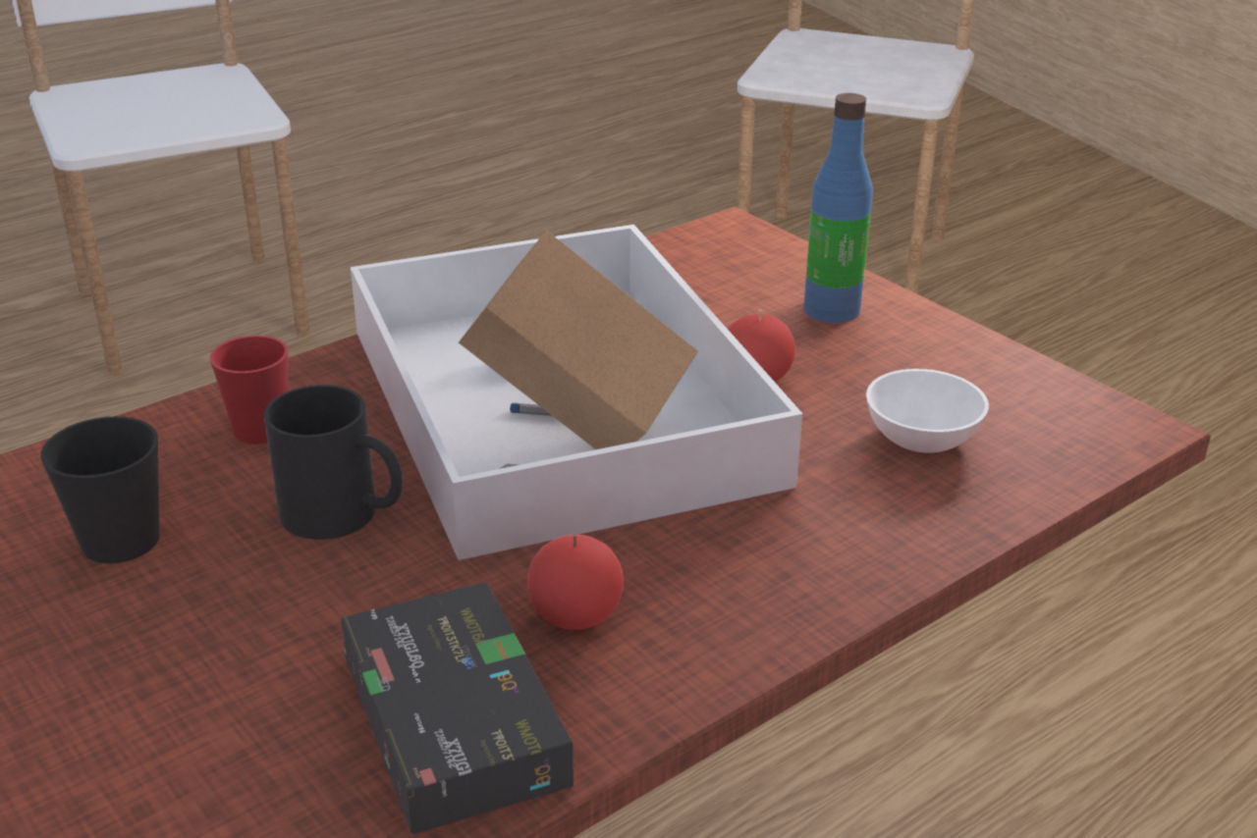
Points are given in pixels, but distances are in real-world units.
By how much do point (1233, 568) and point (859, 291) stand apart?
122.8cm

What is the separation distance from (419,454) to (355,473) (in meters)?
0.090

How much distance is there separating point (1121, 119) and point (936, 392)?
9.201 feet

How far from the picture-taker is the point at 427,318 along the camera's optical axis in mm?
1504

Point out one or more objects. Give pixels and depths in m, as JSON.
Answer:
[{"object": "box", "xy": [455, 707], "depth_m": 0.974}]

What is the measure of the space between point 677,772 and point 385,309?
650 millimetres

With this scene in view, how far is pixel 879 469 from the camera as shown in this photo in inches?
50.76

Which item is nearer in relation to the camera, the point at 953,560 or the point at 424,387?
the point at 953,560

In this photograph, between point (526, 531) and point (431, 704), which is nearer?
point (431, 704)

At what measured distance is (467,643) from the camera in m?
1.028

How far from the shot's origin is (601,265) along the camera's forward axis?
154.5 centimetres

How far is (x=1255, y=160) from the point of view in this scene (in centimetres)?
349.0

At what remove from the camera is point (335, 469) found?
116.6 centimetres

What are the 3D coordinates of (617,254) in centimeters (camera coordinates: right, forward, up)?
(-1.2, 154.6, 17.3)

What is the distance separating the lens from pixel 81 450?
3.868 ft

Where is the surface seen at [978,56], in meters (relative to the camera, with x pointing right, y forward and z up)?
(1.033, 4.327, 1.071)

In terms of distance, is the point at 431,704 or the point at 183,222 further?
the point at 183,222

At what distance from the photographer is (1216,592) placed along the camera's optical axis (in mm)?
2353
